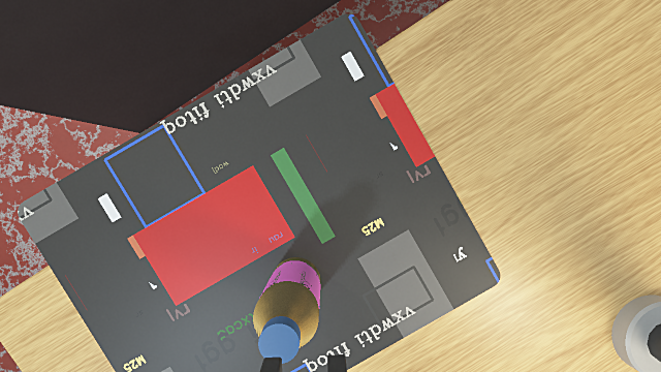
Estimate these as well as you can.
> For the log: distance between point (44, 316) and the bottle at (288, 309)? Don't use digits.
Thirty-two centimetres.
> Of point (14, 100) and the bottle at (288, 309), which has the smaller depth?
The bottle at (288, 309).
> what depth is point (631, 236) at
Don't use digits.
Forty centimetres.
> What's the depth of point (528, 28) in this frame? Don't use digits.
Thirty-nine centimetres.
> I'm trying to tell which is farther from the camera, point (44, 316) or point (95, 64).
Point (95, 64).
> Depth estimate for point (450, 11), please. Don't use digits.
Thirty-nine centimetres.
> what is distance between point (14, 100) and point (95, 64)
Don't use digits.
Fifteen centimetres.
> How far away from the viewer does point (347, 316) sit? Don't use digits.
Forty centimetres.
